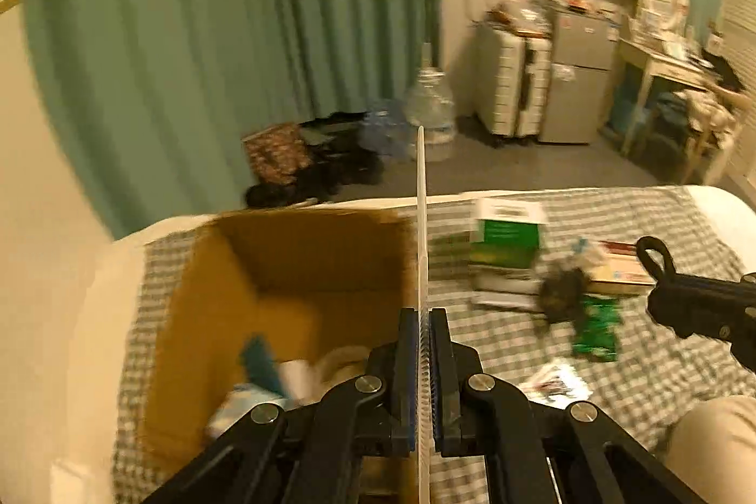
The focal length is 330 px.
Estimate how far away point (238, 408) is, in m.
0.251
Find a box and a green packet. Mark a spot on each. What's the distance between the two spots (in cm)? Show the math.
Box: pixel (506, 233), depth: about 39.1 cm
Green packet: pixel (595, 338), depth: about 35.7 cm
Difference across the image: about 17.3 cm
Depth difference = 39.1 - 35.7 = 3.4 cm
Straight-line distance = sqrt(difference across the image^2 + depth difference^2) = sqrt(17.3^2 + 3.4^2) = 17.6 cm
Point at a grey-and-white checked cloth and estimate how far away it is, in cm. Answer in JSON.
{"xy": [662, 375], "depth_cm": 31.8}
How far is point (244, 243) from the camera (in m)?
0.342
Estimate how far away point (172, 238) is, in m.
0.455
